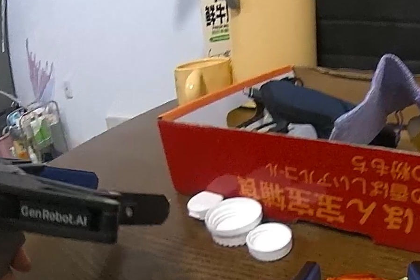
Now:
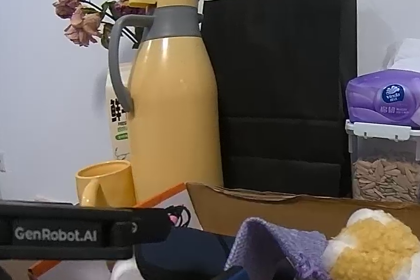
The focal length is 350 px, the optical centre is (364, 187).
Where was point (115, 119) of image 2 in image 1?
[210, 23]
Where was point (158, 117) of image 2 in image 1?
[263, 13]
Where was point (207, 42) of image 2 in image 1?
out of view
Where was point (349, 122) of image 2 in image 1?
out of view
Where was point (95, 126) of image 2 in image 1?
[176, 41]
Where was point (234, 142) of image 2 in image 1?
[326, 42]
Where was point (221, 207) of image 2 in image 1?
[325, 85]
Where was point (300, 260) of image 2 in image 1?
out of view
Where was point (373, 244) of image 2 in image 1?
out of view
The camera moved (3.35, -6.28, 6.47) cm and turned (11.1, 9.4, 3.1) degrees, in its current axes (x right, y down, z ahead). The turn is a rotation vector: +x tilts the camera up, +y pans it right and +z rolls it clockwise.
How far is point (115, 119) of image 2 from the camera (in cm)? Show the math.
Match in image 1: (210, 23)
Lens distortion: too large to triangulate
Estimated depth ≈ 47.2 cm
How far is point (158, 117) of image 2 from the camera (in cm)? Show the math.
Match in image 1: (263, 13)
Lens distortion: too large to triangulate
Estimated depth ≈ 38.0 cm
